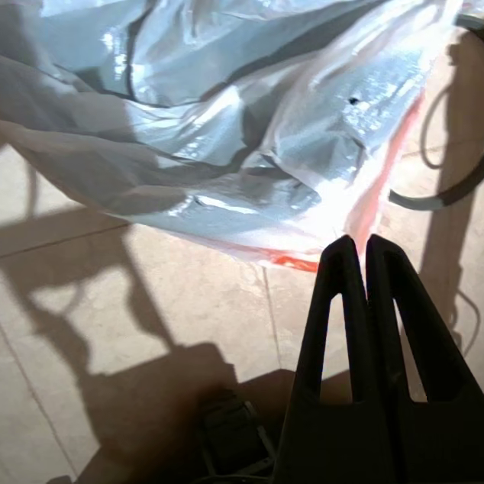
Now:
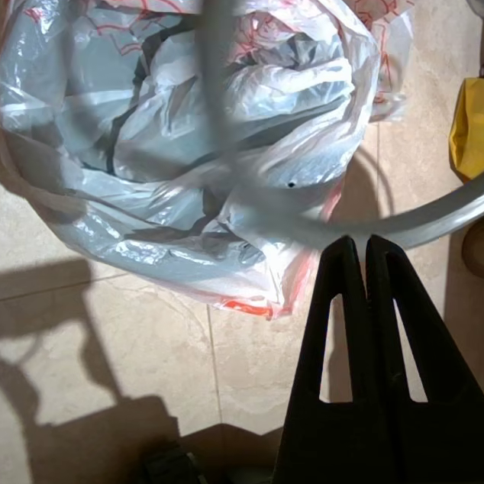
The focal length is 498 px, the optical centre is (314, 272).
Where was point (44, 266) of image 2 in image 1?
[76, 209]
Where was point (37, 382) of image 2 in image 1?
[84, 333]
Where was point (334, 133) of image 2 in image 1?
[412, 24]
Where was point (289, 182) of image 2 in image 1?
[351, 98]
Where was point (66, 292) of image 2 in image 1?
[104, 236]
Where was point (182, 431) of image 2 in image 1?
[240, 378]
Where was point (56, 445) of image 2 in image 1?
[112, 394]
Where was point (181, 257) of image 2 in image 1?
[212, 205]
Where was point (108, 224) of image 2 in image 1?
[116, 165]
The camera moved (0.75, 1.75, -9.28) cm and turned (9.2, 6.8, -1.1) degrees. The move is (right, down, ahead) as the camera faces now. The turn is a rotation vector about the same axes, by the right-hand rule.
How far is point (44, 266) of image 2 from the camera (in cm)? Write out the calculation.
Same point in image 1: (76, 209)
Lens distortion: small
Corrected for the turn = (76, 209) rotated by (-9.2, -6.8, 1.1) degrees = (2, 282)
Disparity in x = 2 - 44 = -42 px
Pixels from centre = 2 - 314 = -312 px
Depth = (focal length * move right - pixels from centre * move ahead) / disparity = (498 * 0.75 - (-312) * (-9.28)) / (-42) = (373.5 - 2895.36) / (-42) = -2521.86 / (-42) = 60.0 cm
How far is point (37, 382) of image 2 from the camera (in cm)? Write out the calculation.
Same point in image 1: (84, 333)
Lens distortion: small
Corrected for the turn = (84, 333) rotated by (-9.2, -6.8, 1.1) degrees = (-4, 418)
Disparity in x = -4 - 37 = -41 px
Pixels from centre = -4 - 314 = -318 px
Depth = (focal length * move right - pixels from centre * move ahead) / disparity = (498 * 0.75 - (-318) * (-9.28)) / (-41) = (373.5 - 2951.04) / (-41) = -2577.54 / (-41) = 62.9 cm
